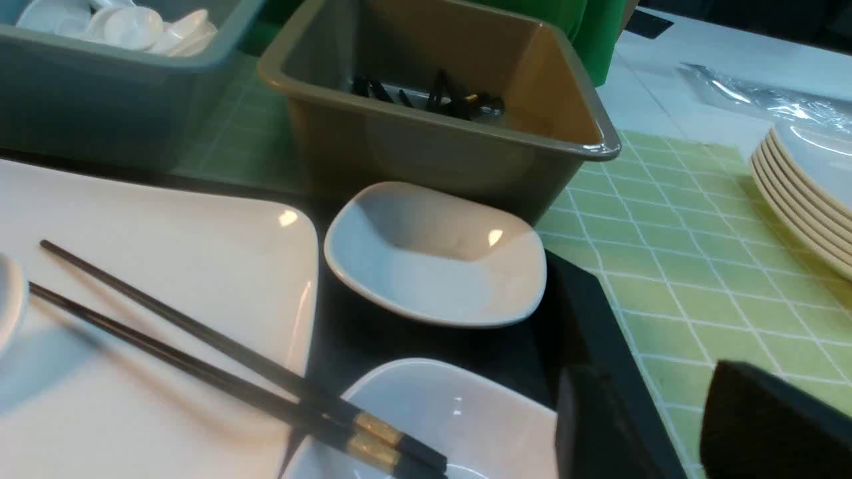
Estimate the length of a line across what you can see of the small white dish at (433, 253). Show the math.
Physical span ≈ 12.4 cm
Edges: (330, 227), (543, 290)
Span in the image = √((543 − 330)² + (290 − 227)²) = 222 px
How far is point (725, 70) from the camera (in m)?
0.964
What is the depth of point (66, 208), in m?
0.344
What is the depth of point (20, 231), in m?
0.325
